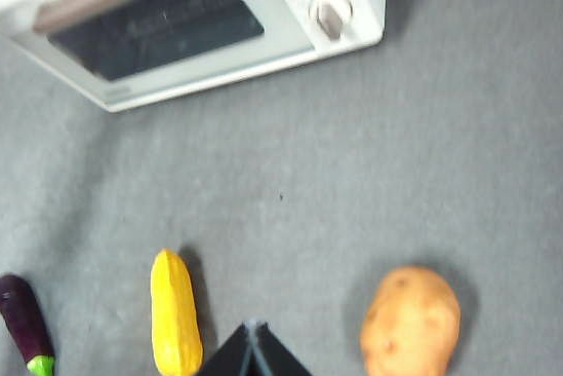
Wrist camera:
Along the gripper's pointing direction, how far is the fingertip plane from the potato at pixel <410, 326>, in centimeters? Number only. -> 15.8
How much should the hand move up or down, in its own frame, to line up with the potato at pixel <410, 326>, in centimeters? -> 9.3 down
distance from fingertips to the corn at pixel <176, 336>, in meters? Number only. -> 0.312
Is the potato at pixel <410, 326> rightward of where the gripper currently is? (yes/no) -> Yes.
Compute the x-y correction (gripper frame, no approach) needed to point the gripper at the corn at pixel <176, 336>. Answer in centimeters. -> 7.4 left, 16.3 down
